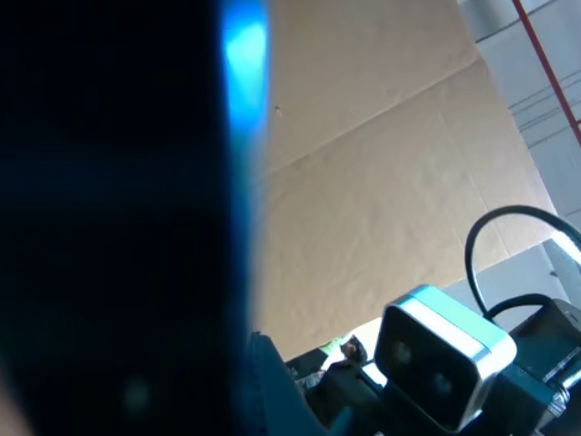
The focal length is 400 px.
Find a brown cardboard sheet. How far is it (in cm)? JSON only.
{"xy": [399, 157], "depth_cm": 83.3}
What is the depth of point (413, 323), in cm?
16.1
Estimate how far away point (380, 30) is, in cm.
79.8
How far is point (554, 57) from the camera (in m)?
2.575
